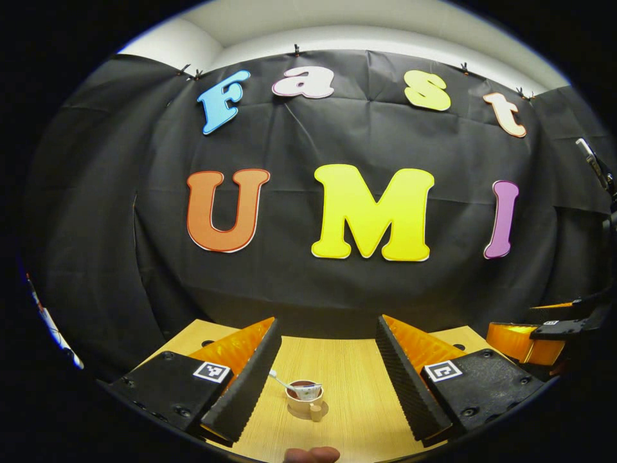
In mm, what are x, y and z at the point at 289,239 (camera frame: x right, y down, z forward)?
(-56, 26, 592)

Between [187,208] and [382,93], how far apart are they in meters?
0.822

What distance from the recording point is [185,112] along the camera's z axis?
1.964 feet

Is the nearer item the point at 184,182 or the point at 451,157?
the point at 451,157

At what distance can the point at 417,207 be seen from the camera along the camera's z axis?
0.519 meters

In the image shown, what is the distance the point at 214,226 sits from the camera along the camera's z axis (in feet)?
1.998

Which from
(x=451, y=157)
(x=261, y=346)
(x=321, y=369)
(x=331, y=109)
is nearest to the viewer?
(x=261, y=346)

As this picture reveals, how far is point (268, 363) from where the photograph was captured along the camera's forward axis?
0.339ft

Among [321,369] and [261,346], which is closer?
[261,346]

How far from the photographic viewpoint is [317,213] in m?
0.584

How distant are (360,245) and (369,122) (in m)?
0.450

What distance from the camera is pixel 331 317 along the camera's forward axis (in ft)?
1.848

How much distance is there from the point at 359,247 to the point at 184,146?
29.75 inches

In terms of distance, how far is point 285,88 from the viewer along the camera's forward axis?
0.581 m

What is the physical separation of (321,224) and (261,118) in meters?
0.477

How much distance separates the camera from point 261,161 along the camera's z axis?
1.992 feet

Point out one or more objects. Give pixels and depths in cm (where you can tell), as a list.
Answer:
- toothbrush [280, 379]: 38.7 cm
- toothpaste tube [308, 388]
- light wooden desktop [347, 366]: 44.2 cm

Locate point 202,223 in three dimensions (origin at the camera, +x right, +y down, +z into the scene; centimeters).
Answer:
(-35.2, -3.1, 60.7)
